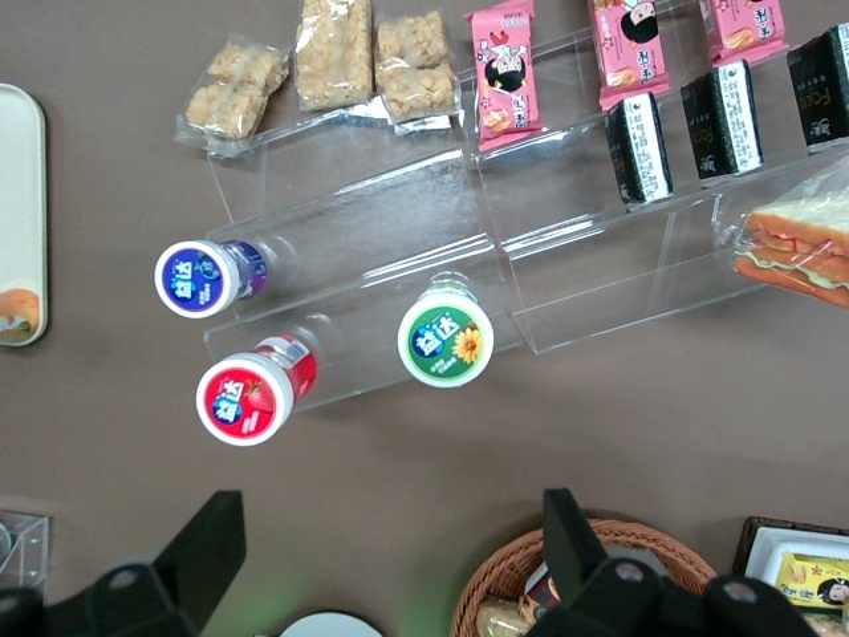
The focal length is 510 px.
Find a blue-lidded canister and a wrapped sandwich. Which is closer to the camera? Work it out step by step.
Blue-lidded canister: at (199, 278), depth ≈ 35.8 cm
Wrapped sandwich: at (797, 246), depth ≈ 31.0 cm
Compare the depths: 31.0 < 35.8
Answer: wrapped sandwich
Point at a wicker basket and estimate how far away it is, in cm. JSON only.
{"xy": [511, 585], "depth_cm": 53.0}
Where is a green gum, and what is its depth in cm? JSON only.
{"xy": [446, 340], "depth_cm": 29.3}
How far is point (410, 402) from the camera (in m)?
0.542
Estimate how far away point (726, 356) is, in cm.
51.6
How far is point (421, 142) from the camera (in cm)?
49.8
